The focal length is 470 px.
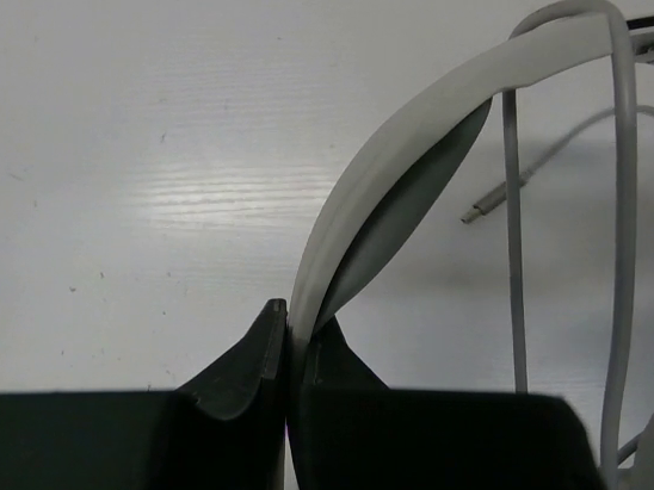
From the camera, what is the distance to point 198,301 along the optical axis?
33.9 centimetres

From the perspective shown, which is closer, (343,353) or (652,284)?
(343,353)

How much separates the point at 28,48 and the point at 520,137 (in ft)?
1.153

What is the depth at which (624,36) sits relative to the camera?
0.311 feet

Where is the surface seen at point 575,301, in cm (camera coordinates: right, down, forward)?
(17.1, 3.9, 32.2)

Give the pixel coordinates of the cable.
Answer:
(625, 210)

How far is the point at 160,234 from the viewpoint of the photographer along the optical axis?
1.107ft

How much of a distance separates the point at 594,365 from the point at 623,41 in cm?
29.0

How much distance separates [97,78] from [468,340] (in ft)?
1.056

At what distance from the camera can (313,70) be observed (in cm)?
32.4

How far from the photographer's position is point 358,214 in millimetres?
101

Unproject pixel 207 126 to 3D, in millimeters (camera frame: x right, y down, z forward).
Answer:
(-84, -83, 330)

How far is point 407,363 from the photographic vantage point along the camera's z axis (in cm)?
33.2

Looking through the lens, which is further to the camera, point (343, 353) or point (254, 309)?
point (254, 309)

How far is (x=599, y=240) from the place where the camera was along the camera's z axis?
31.8 centimetres

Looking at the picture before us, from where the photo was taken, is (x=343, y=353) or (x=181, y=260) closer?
(x=343, y=353)

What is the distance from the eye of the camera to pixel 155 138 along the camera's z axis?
333 millimetres

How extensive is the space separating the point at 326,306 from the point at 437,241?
230mm

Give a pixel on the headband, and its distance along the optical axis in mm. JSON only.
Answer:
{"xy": [399, 150], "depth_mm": 98}
